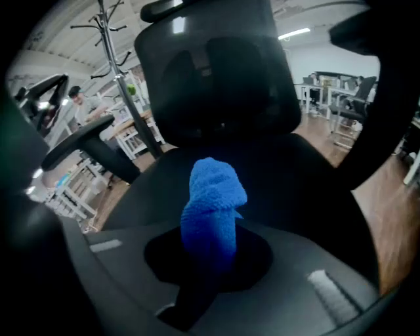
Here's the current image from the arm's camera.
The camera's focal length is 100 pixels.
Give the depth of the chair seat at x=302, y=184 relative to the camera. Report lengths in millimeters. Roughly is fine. About 140 mm.
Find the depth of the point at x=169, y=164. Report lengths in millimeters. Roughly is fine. About 284 mm.
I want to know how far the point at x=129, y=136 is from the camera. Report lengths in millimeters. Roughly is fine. About 2198 mm.
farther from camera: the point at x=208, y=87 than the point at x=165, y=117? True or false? False.
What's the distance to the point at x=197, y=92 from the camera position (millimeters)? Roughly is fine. About 231 mm.
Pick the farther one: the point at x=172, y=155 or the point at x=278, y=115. The point at x=172, y=155.
